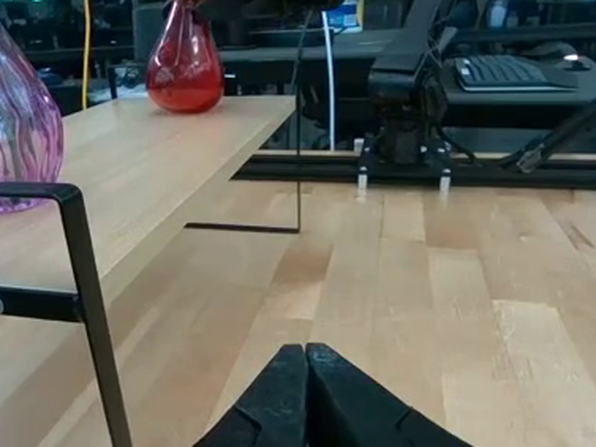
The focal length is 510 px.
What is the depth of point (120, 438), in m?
0.19
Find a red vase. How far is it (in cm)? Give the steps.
Pixel: (185, 70)
Opposite edges: (152, 52), (217, 52)
Size in pixels = 217 − 152 = 65 px
True size ≈ 5.5 cm
Depth = focal length × true size ÷ size in pixels = 510 × 5.5 ÷ 65 = 43.2 cm
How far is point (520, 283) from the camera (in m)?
0.45
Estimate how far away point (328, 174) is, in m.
0.74
